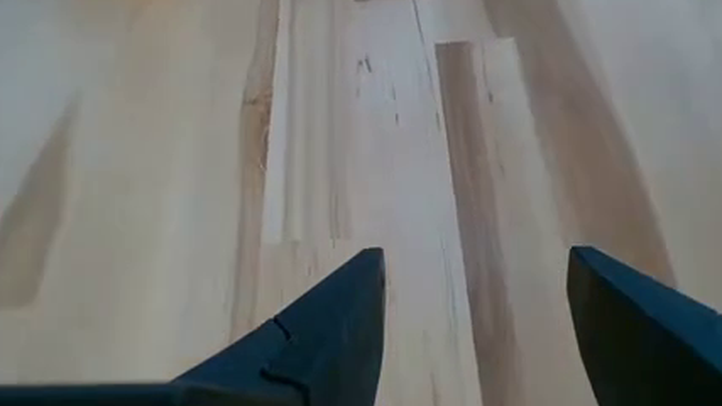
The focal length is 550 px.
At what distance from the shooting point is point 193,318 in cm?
23.4

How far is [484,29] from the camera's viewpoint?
295 millimetres

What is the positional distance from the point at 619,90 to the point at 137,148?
24.2 cm

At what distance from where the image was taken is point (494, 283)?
0.731 ft

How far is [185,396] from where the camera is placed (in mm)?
39

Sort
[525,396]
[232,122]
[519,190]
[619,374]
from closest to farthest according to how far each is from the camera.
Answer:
[619,374] → [525,396] → [519,190] → [232,122]

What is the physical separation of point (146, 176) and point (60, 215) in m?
0.040

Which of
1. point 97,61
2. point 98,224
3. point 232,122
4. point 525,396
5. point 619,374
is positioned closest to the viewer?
point 619,374

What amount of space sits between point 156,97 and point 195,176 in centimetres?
5.9

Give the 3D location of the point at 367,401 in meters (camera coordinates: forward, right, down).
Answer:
(0.090, 0.001, 0.032)

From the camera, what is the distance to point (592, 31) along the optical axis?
28.5cm

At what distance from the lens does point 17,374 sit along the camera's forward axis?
0.763ft

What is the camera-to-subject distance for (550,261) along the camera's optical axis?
0.735 ft

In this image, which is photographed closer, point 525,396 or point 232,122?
point 525,396

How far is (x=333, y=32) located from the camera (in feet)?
1.007

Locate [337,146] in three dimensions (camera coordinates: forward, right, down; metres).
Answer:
(0.268, -0.010, -0.028)

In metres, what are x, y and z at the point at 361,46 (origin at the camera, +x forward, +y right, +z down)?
(0.299, 0.001, -0.086)

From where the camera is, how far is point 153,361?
0.227 meters

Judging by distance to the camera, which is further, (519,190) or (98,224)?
(98,224)

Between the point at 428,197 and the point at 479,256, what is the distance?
36mm

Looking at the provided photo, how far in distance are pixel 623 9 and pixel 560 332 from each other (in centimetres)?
19.4

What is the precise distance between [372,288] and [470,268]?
146mm

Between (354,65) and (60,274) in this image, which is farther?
(354,65)
